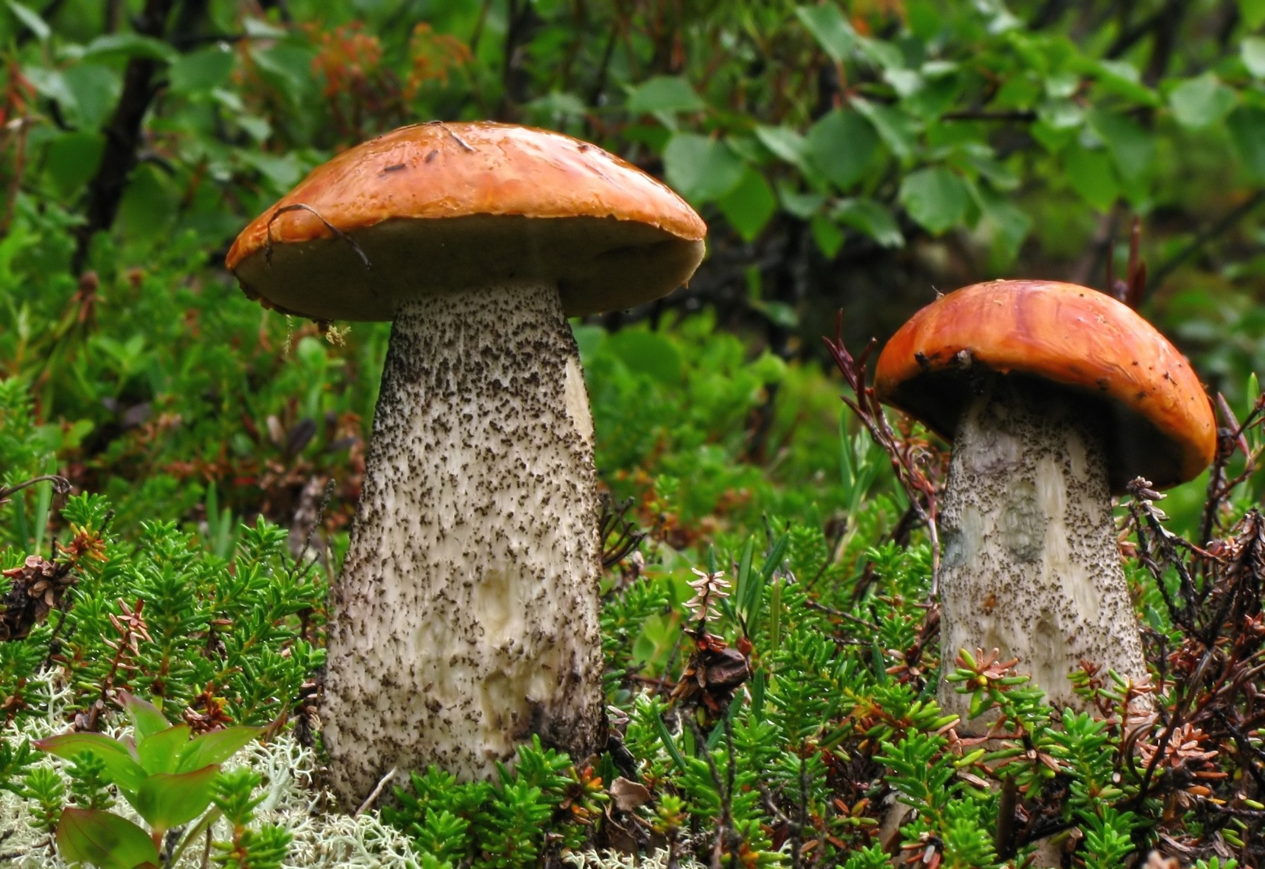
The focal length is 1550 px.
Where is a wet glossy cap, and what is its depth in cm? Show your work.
Location: (466, 225)
Edges: (238, 237), (694, 214)
Apparent size = √((694 − 238)² + (237 − 214)²) = 457 px
Physical size ≈ 11.0 cm
Distance = focal length × physical size / apparent size = 1550 × 11.0 / 457 = 37.3 cm
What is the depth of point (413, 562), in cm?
38.7
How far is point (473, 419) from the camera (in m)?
0.393
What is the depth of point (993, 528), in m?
0.400
